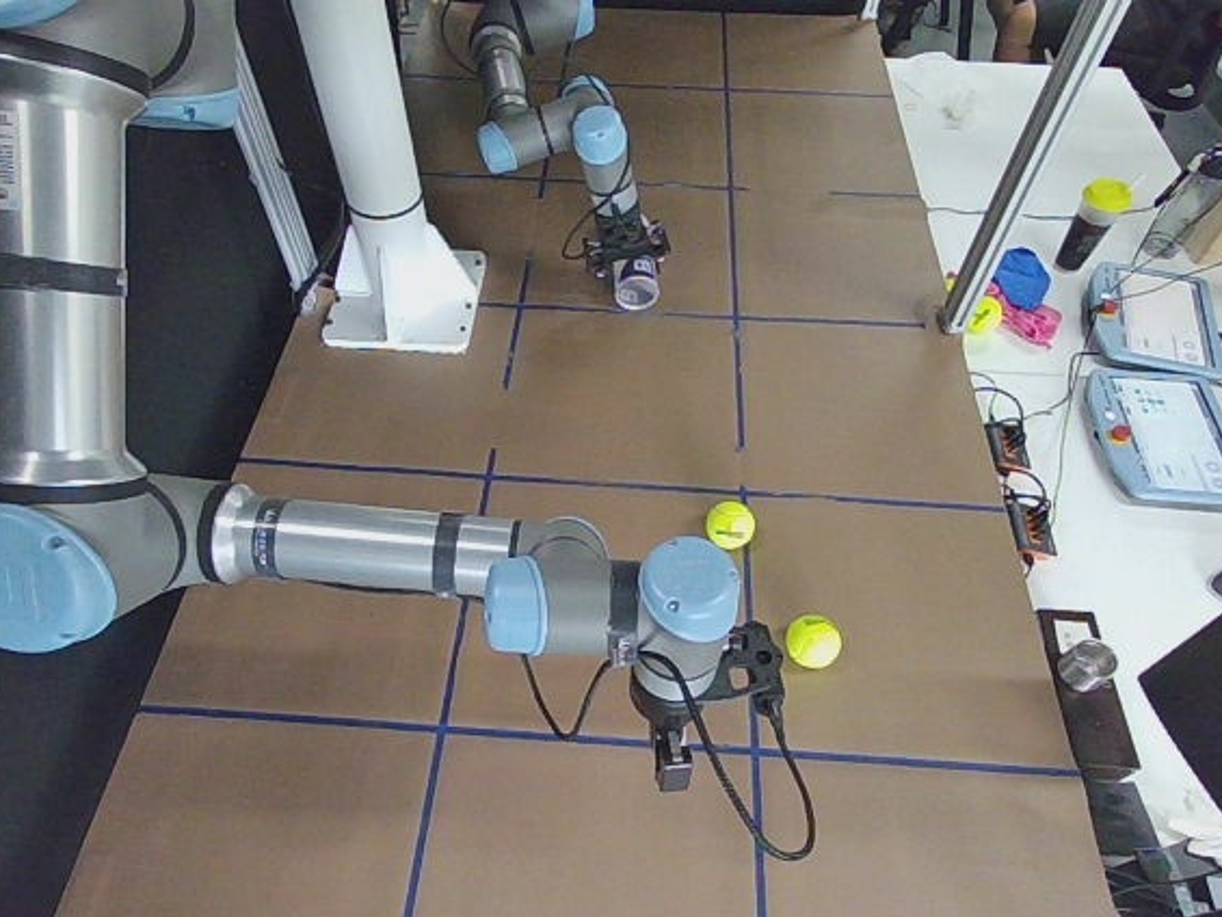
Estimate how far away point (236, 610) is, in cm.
111.8
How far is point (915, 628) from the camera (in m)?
1.108
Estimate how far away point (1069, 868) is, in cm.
93.0
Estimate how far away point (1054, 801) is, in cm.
97.1
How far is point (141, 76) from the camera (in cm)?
55.9
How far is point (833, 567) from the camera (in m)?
1.162
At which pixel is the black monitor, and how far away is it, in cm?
(1218, 701), 89.6 cm
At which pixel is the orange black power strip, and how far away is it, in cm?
(1006, 440), 138.2 cm
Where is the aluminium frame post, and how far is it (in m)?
(1026, 176), 1.177 m
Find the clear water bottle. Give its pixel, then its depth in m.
(1199, 191), 1.647 m
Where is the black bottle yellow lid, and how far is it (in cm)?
(1104, 200), 156.0 cm
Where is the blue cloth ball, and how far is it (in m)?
(1021, 275), 1.670 m
